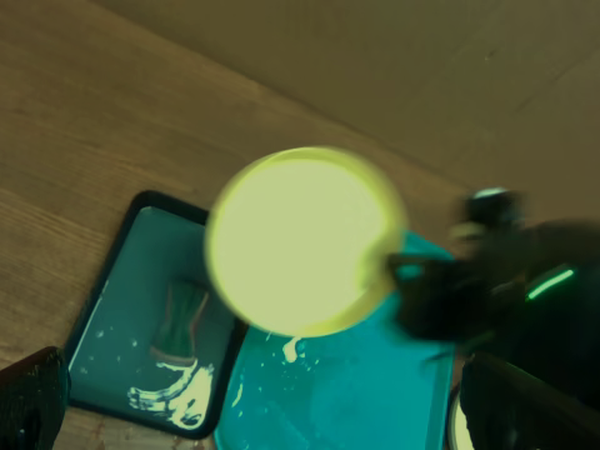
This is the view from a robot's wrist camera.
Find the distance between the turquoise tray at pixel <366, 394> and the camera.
56.3 centimetres
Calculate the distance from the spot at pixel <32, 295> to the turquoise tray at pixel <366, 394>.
44.6 centimetres
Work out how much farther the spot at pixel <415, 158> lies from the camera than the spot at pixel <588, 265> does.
55.7 centimetres
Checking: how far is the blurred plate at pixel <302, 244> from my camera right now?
40.8 centimetres
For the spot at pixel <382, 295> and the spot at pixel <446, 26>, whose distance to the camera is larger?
The spot at pixel <446, 26>
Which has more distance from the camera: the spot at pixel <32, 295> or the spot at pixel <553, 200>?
The spot at pixel <553, 200>
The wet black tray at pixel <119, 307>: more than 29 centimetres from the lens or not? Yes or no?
Yes
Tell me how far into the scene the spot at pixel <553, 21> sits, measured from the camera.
53.9 centimetres
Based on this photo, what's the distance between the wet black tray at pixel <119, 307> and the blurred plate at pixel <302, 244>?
25.0 centimetres
